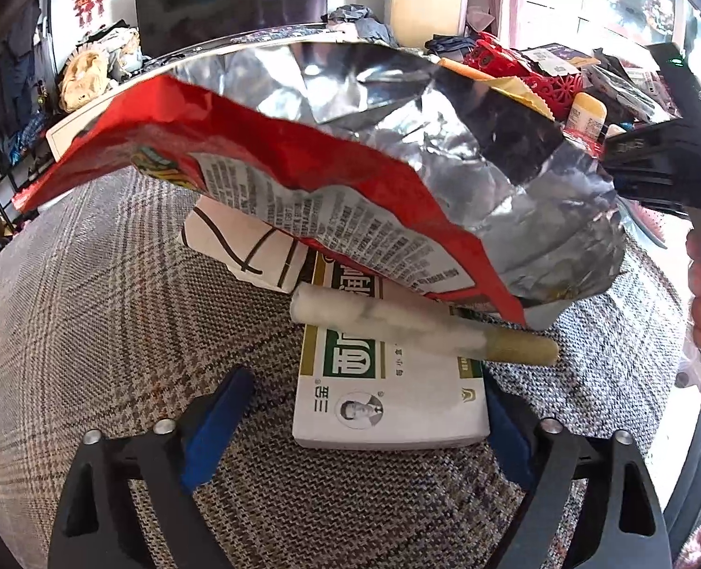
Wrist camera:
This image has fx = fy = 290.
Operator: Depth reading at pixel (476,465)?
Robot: 9.1 centimetres
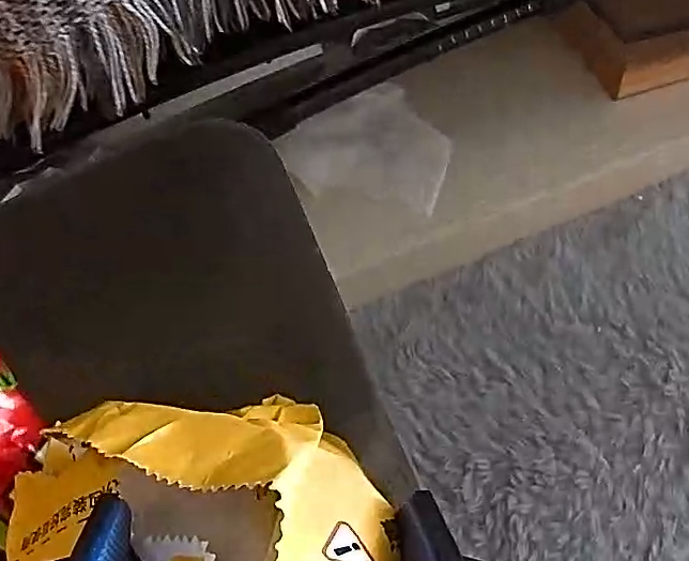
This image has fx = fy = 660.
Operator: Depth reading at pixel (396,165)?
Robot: 37.8 centimetres
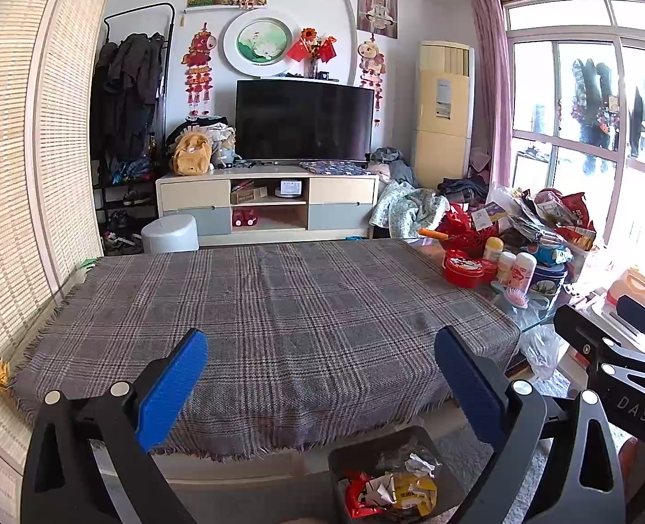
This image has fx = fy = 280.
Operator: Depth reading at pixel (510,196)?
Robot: 76.9 centimetres
